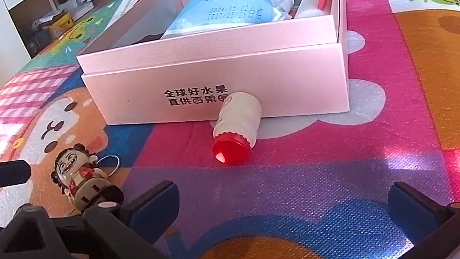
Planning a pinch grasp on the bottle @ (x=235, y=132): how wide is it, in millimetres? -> Side to side, the width of the bottle @ (x=235, y=132) is about 25 millimetres.
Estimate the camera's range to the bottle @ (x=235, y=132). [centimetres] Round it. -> From the lens, the bottle @ (x=235, y=132) is about 19 centimetres away.
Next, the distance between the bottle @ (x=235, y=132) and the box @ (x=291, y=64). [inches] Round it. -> The Euclidean distance from the bottle @ (x=235, y=132) to the box @ (x=291, y=64) measures 2 inches.
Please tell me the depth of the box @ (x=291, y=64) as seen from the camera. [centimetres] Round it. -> The depth of the box @ (x=291, y=64) is 20 centimetres.
